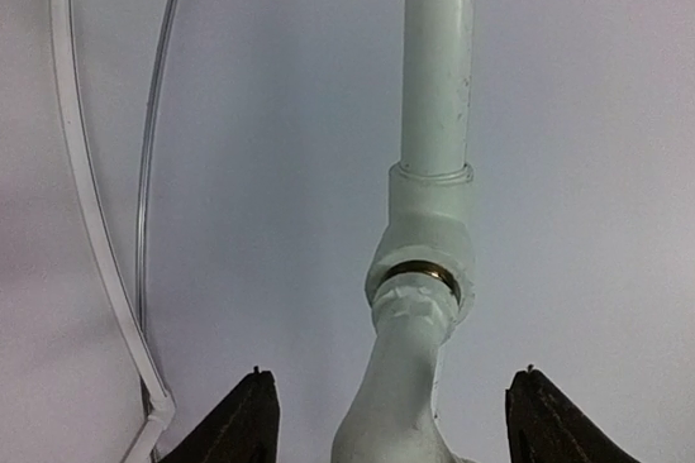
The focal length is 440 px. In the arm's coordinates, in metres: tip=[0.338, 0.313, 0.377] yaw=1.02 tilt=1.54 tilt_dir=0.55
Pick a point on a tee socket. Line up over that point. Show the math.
Tee socket: at (425, 220)
Spot straight below the gripper: (401, 394)
Error right in the image ≈ 0.066 m
Error up in the image ≈ -0.029 m (as if seen from straight overhead; perspective puts the point's pixel above the landing spot)
Image right, in the arm's axes = (cos(yaw), sin(yaw)) = (cos(1.02), sin(1.02)) = (0.523, 0.852)
Image up, in the arm's axes = (-sin(yaw), cos(yaw)) = (-0.852, 0.523)
Move = error right × image right + error up × image up = 0.066 × (0.523, 0.852) + (-0.029) × (-0.852, 0.523) = (0.059, 0.041) m
Goal = tip + move = (0.338, 0.313) + (0.059, 0.041) = (0.397, 0.354) m
Distance to move = √(0.059² + 0.041²) = 0.072 m
Lined up before moving (within 0.02 m)? 0.072 ≥ 0.02, so no
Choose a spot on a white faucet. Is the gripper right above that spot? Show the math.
White faucet: at (404, 334)
Spot straight below the gripper: (401, 394)
Error right in the image ≈ 0.018 m
Error up in the image ≈ -0.009 m (as if seen from straight overhead; perspective puts the point's pixel above the landing spot)
Image right, in the arm's axes = (cos(yaw), sin(yaw)) = (cos(1.02), sin(1.02)) = (0.523, 0.852)
Image up, in the arm's axes = (-sin(yaw), cos(yaw)) = (-0.852, 0.523)
Move = error right × image right + error up × image up = 0.018 × (0.523, 0.852) + (-0.009) × (-0.852, 0.523) = (0.017, 0.011) m
Goal = tip + move = (0.338, 0.313) + (0.017, 0.011) = (0.355, 0.324) m
Distance to move = √(0.017² + 0.011²) = 0.02025 m
Lined up (within 0.02 m)? 0.02025 ≥ 0.02, so no
